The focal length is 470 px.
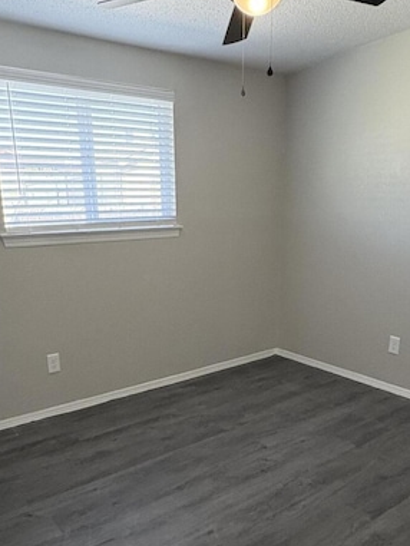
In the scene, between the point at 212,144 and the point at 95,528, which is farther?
the point at 212,144

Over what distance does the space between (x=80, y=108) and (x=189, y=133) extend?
2.76 feet

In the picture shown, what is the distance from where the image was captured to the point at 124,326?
3.48 m

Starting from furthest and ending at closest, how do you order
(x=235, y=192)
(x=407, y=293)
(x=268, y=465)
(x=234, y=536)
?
(x=235, y=192)
(x=407, y=293)
(x=268, y=465)
(x=234, y=536)

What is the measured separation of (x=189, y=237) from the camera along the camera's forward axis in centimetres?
377

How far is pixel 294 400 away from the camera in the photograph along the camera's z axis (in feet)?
10.9

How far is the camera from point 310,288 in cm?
411

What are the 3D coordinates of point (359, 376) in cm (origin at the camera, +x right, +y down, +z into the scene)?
(125, 87, 370)

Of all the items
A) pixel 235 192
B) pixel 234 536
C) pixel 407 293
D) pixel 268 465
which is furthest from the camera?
pixel 235 192

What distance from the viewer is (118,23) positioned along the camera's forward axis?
299cm

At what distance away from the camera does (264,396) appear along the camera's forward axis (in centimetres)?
342

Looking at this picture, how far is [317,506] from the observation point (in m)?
2.09

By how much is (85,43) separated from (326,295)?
2.54m

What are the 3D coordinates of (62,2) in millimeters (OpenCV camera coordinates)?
(-745, -1379, 2694)

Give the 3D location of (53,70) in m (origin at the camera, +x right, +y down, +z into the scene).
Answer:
(-0.93, -1.20, 3.11)

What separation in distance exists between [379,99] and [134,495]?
121 inches

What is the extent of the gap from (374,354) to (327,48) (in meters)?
2.25

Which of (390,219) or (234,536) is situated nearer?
(234,536)

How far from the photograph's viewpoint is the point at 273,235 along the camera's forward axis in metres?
4.30

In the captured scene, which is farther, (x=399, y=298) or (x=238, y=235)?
(x=238, y=235)

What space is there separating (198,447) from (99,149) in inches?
81.6

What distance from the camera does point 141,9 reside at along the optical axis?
2.79 m

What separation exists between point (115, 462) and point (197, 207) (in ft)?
6.75
